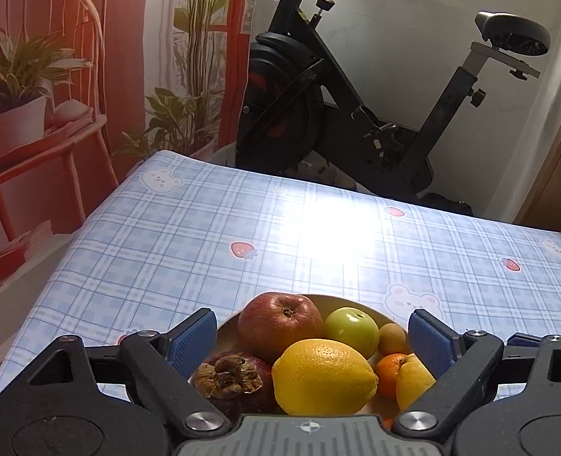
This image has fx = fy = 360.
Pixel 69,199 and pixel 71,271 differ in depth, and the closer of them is pixel 71,271.
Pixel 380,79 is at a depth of 1.196 meters.
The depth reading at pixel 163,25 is 0.700 meters.
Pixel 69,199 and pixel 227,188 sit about 0.466 meters from each other.
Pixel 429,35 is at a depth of 1.037 meters.
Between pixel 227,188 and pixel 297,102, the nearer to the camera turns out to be pixel 227,188.
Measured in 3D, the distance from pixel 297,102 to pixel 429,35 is 0.526 meters.
